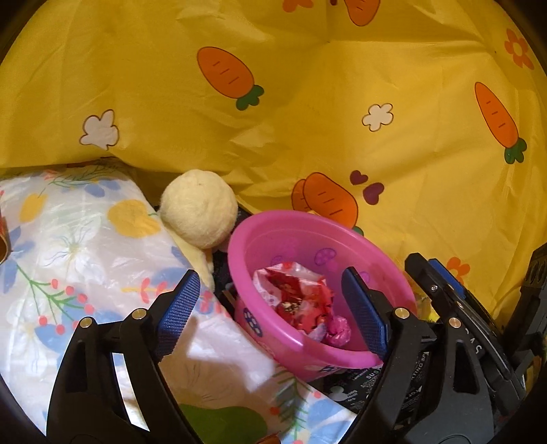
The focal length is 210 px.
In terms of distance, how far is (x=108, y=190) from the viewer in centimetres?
24.0

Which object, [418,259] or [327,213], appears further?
[327,213]

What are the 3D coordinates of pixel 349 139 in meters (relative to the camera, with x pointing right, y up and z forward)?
(0.153, 0.153, 0.364)

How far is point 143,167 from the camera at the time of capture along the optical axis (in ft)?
1.018

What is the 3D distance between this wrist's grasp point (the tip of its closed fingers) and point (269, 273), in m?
0.131

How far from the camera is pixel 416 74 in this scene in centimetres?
25.1

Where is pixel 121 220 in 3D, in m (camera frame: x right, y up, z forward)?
(-0.194, -0.004, 0.220)

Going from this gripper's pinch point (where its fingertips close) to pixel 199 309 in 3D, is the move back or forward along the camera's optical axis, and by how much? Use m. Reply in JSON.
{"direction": "forward", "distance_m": 0.060}

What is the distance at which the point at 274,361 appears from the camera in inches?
6.64

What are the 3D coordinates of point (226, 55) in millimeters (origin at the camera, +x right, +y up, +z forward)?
(-81, 298, 289)

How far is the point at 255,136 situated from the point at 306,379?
0.464 m

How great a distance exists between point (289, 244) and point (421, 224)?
0.883ft

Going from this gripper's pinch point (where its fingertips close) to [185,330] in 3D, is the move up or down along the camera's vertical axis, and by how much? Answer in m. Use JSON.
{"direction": "down", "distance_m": 0.073}

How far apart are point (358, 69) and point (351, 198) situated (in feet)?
0.930

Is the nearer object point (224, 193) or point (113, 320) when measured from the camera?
point (113, 320)

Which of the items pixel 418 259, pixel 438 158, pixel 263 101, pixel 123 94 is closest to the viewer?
pixel 418 259

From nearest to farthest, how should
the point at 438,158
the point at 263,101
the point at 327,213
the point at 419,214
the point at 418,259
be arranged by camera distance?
the point at 418,259
the point at 438,158
the point at 419,214
the point at 263,101
the point at 327,213

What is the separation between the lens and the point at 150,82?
0.233m

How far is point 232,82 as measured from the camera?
1.104 feet

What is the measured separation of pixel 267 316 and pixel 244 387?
8.3cm

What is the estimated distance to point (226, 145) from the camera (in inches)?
17.50

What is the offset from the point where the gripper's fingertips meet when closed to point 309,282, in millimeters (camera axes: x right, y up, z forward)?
(43, -37, 91)

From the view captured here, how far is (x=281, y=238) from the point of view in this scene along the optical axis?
310 mm

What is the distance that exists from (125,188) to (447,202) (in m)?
0.559

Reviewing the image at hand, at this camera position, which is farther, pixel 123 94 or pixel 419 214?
pixel 419 214

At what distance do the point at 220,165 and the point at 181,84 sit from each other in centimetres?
21.5

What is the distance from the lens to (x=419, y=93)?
0.858 ft
